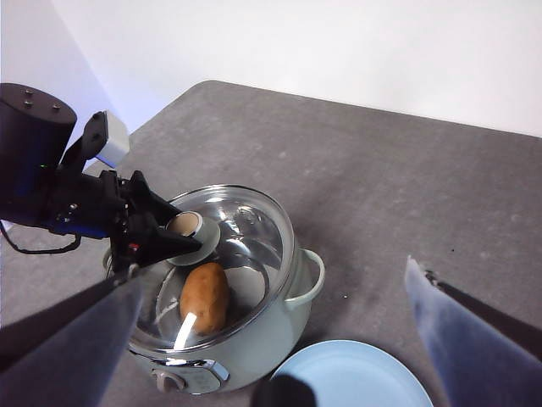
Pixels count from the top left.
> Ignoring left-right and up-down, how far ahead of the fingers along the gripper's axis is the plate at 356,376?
About 9 inches.
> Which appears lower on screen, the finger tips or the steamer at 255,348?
The steamer at 255,348 is lower in the photo.
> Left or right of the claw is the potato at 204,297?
Hmm, left.
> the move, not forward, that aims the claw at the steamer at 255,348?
1 inch left and 9 inches down.
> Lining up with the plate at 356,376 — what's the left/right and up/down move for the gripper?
That's 4 inches right and 11 inches down.
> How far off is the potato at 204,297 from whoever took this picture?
18 inches.
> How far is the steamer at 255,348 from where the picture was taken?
Approximately 17 inches.
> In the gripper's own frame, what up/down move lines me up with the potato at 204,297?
It's 8 inches down.
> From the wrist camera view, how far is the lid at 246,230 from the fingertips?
approx 17 inches
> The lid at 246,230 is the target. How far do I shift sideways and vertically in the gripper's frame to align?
Move 2 inches left and 7 inches down.
